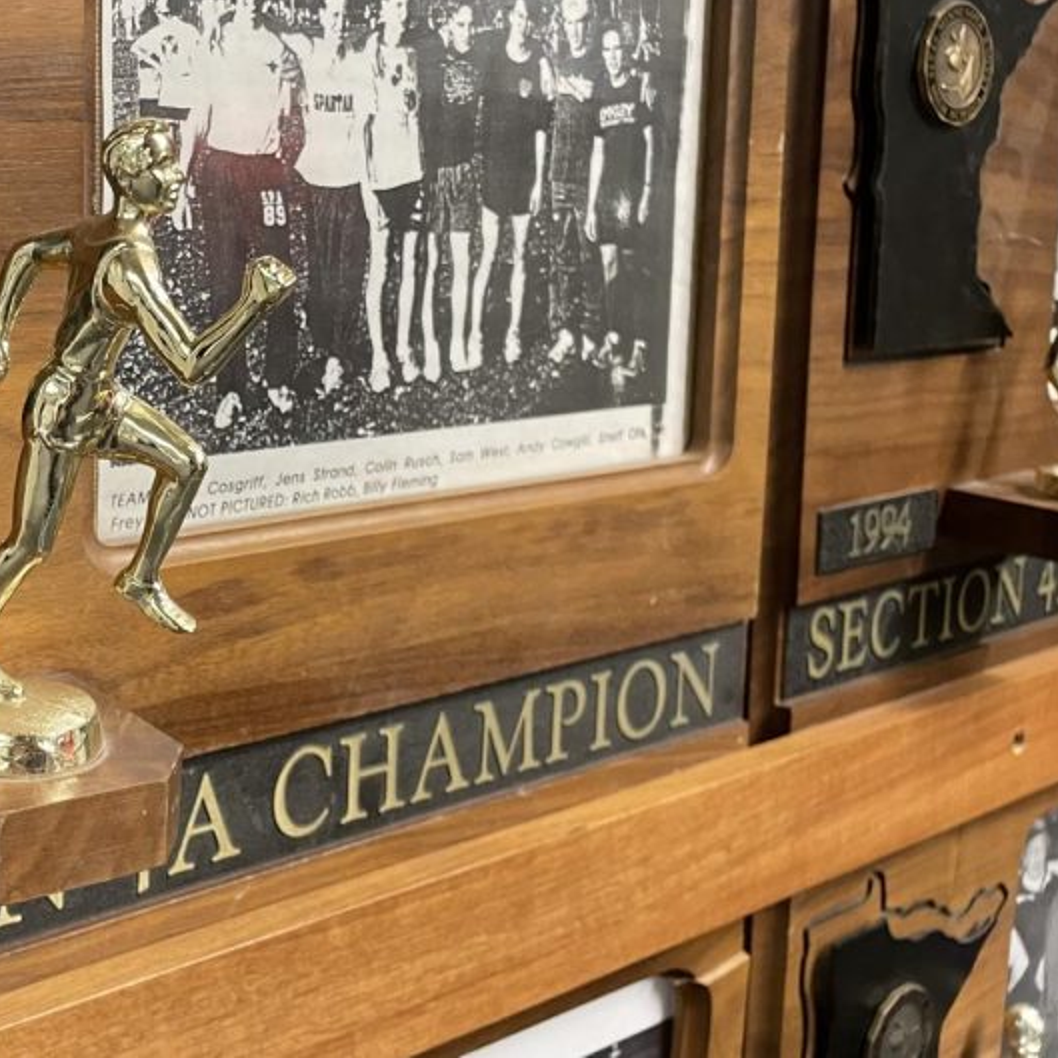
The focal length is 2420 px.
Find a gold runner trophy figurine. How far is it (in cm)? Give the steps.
Location: (89, 433)
Opposite edges: (5, 775), (167, 127)
Span in pixels = sqrt((167 - 5)^2 + (775 - 127)^2) = 668 px
True span: about 13.6 cm
Depth = focal length * true span / span in pixels = 2420 * 13.6 / 668 = 49.3 cm
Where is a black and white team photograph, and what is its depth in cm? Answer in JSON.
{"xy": [411, 195], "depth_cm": 60.6}
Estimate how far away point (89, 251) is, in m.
0.488
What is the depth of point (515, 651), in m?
0.632
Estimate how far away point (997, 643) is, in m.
0.779
